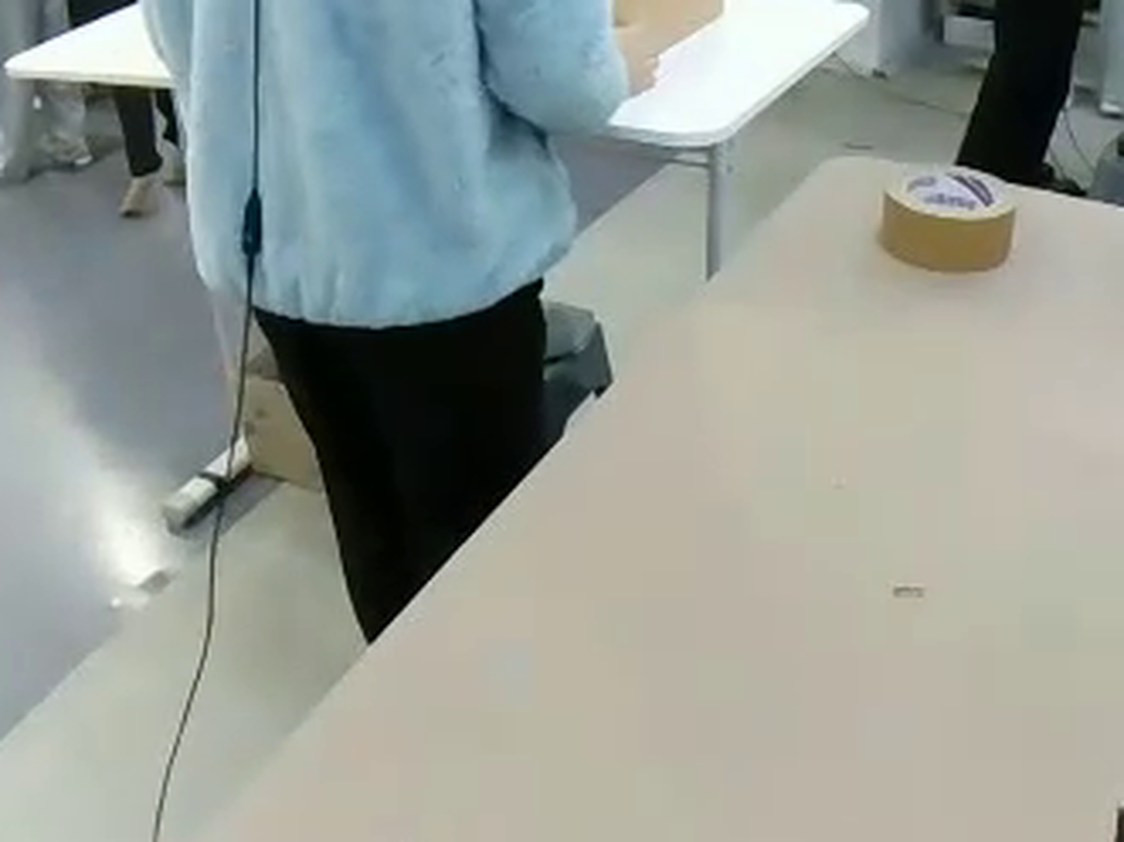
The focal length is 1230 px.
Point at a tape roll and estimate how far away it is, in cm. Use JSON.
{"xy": [949, 218], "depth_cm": 92.7}
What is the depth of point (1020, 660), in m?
0.616
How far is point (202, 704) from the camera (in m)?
1.747
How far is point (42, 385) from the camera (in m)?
2.461
